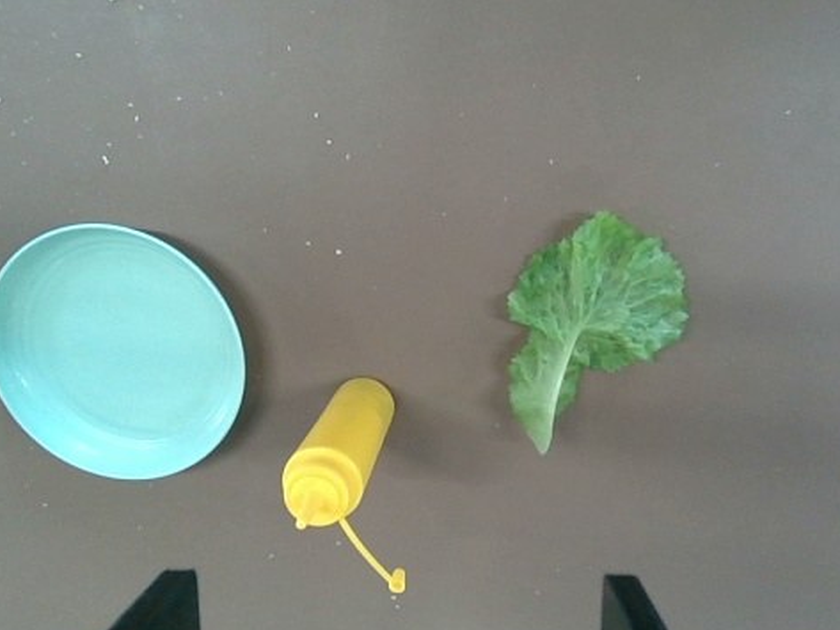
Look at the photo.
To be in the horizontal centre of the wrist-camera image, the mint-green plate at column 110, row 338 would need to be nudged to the right.
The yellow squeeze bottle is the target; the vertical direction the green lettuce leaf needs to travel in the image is down.
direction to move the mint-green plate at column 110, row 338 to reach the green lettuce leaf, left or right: right
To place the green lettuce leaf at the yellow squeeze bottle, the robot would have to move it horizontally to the left in the image.
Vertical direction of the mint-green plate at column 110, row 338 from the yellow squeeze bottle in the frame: up
